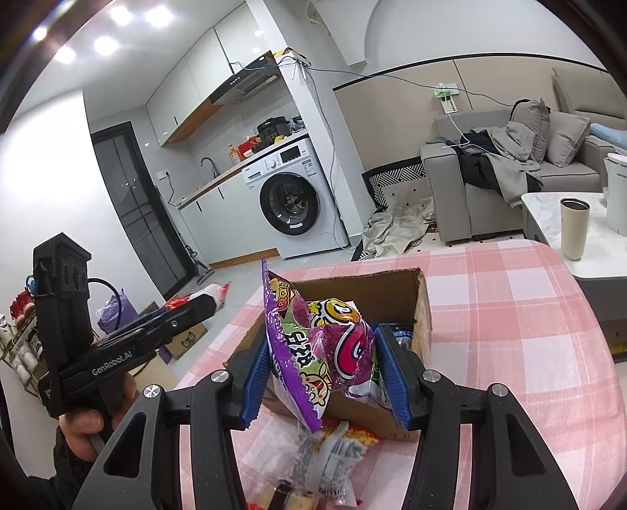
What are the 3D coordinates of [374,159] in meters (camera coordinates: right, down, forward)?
(0.475, -1.078, 2.120)

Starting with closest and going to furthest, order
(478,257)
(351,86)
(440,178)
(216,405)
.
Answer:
(216,405), (478,257), (440,178), (351,86)

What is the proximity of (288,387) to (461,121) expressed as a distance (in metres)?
2.234

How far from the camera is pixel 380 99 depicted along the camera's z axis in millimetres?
1750

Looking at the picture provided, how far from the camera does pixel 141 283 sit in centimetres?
162.8

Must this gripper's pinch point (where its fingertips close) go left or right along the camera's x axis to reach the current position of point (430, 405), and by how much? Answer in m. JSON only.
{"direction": "right", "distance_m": 0.033}

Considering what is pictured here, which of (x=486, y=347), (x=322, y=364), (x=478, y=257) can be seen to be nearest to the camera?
(x=322, y=364)

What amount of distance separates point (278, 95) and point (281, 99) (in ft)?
0.207

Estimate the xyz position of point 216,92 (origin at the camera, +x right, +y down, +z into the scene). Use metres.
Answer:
(-1.100, -1.816, 1.754)

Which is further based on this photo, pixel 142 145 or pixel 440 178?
pixel 142 145

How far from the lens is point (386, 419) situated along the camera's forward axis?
0.630 feet

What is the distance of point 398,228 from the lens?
6.209ft

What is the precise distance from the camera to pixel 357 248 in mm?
1959

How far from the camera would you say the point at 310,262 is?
225.3cm

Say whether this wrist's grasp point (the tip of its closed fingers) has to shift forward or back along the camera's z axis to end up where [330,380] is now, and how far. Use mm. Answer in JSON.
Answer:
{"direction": "back", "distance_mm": 29}

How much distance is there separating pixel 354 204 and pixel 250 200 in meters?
1.013

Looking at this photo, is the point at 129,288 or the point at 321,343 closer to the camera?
the point at 321,343

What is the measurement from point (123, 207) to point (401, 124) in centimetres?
318.9

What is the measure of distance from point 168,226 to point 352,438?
3.259 meters

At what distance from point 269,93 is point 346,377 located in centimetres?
266.1

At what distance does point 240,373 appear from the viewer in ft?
0.258

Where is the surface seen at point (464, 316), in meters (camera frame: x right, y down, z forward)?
(0.223, 0.071, 0.337)

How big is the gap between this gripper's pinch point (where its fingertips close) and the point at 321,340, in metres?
0.023

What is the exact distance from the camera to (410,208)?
6.852 ft

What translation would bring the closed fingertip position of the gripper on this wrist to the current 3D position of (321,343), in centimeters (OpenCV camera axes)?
(-0.3, -0.4, -2.4)

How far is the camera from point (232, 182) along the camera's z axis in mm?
2144
